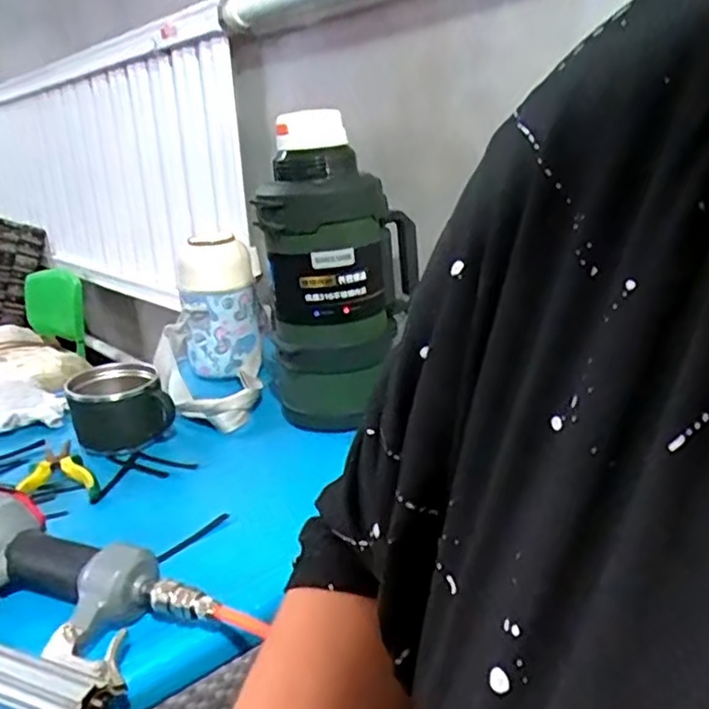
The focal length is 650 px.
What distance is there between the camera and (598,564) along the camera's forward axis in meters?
0.15

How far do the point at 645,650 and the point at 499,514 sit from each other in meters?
0.06

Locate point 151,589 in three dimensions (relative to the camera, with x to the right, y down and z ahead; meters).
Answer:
(-0.151, 0.175, 0.483)

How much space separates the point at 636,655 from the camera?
14.2 cm

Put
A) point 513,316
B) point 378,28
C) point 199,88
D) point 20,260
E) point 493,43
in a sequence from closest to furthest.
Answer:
point 513,316, point 493,43, point 378,28, point 199,88, point 20,260

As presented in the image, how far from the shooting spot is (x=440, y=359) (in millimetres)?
242

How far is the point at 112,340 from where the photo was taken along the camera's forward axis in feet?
6.47

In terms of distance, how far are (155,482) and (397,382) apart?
521 millimetres

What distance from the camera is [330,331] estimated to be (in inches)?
29.26

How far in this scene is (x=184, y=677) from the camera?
469 mm

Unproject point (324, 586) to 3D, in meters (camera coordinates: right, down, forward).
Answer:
(-0.015, 0.112, 0.314)

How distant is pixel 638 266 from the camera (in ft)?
0.56

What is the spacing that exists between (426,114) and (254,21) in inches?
14.17

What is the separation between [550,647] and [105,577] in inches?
15.78

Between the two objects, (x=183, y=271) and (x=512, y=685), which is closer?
(x=512, y=685)

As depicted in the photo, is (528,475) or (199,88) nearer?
(528,475)

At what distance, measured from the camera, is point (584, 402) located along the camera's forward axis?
0.17 meters

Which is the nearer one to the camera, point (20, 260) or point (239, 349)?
point (239, 349)

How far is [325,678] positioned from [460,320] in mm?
165

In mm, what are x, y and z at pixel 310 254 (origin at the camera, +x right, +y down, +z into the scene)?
(-48, -108, 703)

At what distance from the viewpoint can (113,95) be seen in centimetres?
139.0

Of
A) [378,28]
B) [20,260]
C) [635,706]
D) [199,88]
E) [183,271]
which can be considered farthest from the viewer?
[20,260]

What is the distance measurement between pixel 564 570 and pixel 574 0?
0.68 meters
